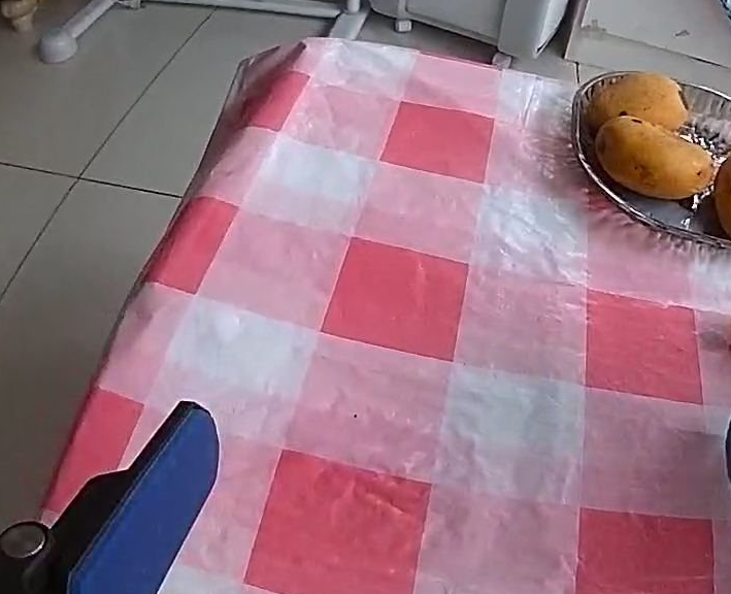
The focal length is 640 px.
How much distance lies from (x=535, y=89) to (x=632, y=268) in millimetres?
148

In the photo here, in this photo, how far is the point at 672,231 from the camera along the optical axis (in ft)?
0.979

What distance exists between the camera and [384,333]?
264mm

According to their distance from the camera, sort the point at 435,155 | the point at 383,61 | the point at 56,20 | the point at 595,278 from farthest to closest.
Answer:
the point at 56,20 > the point at 383,61 > the point at 435,155 > the point at 595,278

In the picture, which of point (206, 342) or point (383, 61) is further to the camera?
point (383, 61)

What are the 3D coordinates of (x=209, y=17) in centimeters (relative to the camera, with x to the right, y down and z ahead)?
(-35.0, -58.2, 123.6)

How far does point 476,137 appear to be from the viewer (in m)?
0.343

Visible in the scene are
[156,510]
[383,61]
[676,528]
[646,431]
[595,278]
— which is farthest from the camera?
[383,61]

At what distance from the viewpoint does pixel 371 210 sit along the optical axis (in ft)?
1.003

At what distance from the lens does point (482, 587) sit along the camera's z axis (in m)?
0.201

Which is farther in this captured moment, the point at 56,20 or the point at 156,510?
the point at 56,20

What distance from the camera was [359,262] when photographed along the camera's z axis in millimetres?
285

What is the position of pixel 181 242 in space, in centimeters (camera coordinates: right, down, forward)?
(-8.5, -2.3, 28.3)

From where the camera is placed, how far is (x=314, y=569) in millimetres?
203

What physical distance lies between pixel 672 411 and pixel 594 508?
60mm

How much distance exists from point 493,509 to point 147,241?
0.742 meters

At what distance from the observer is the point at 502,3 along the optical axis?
3.366 feet

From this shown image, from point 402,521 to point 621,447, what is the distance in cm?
9.2

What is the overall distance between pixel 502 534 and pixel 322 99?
0.831 ft

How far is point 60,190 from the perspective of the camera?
0.908m

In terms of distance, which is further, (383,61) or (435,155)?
(383,61)

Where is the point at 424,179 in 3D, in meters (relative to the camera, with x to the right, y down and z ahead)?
(0.030, -0.060, 0.320)

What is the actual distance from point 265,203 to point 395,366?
0.347ft
